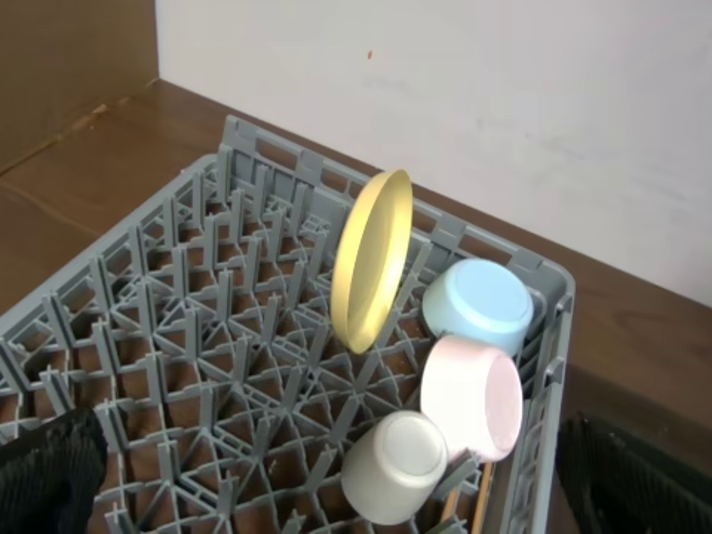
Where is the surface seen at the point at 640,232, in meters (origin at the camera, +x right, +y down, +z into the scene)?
(0.400, -0.049, 0.700)

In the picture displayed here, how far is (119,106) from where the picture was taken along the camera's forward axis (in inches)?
29.07

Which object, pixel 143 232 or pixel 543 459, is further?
pixel 143 232

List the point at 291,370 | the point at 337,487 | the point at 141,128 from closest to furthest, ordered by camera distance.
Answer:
the point at 337,487 < the point at 291,370 < the point at 141,128

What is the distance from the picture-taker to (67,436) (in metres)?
0.081

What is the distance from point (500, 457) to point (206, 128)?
2.040 ft

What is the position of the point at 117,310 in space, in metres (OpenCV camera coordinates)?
(-0.246, 0.045, 0.482)

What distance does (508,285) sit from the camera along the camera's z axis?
524 millimetres

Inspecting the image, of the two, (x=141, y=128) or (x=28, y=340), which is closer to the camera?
(x=28, y=340)

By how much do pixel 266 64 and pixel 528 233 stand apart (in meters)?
0.479

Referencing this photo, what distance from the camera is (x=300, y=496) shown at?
1.362ft

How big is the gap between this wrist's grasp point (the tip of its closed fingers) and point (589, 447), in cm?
4.8

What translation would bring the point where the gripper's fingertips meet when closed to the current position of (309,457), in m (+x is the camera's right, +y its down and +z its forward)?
(-0.037, 0.142, 0.346)

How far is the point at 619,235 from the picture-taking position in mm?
715

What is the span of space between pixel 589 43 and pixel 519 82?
0.280 feet

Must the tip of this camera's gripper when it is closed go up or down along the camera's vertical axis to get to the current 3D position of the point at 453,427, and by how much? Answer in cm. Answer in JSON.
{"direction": "down", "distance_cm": 9.9}

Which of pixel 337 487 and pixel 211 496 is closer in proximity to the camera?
pixel 211 496

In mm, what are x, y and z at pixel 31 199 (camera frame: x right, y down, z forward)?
(-406, -85, 577)

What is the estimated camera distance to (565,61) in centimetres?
59.4

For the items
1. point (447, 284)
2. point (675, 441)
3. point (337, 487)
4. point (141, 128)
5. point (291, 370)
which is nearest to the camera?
point (337, 487)

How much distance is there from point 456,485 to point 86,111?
0.696 meters

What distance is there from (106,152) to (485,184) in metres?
0.554

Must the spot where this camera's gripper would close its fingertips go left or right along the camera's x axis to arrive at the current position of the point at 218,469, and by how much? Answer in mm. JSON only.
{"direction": "left", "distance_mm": 113}

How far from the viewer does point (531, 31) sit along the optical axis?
0.586 metres

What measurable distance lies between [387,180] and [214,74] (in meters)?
0.480

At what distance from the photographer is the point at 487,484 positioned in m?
0.453

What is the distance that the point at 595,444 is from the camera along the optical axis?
8.3 cm
